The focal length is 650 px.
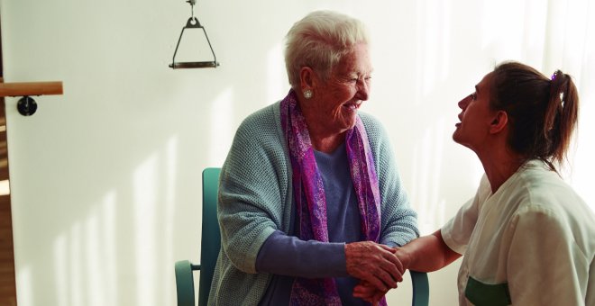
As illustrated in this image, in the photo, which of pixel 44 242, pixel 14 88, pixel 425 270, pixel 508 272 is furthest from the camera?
pixel 44 242

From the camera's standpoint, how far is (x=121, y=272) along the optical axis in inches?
105

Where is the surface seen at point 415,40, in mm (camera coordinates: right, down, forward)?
(517, -493, 2834)

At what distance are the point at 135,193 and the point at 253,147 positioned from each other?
3.58ft

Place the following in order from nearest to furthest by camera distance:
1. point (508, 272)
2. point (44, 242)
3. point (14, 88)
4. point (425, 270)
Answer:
point (508, 272) < point (425, 270) < point (14, 88) < point (44, 242)

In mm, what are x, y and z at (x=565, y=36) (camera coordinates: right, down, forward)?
(1043, -454, 2510)

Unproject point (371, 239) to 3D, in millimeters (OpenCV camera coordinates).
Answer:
(207, 242, 1796)

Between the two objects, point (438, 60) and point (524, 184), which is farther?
point (438, 60)

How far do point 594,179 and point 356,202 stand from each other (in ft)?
3.71

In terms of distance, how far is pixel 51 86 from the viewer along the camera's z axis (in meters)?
2.17

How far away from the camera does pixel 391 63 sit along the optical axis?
111 inches

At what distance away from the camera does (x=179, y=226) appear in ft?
8.85

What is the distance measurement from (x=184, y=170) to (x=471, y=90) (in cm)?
132

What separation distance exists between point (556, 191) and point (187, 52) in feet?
5.40

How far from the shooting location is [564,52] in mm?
2502

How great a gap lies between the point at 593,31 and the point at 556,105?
1.12 meters

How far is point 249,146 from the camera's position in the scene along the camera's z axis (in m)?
1.70

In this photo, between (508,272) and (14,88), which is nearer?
(508,272)

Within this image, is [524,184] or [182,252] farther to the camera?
[182,252]

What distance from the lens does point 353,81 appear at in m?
1.73

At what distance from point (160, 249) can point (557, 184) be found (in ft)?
5.73

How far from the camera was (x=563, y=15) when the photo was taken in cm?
261

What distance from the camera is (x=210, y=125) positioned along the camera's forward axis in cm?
267
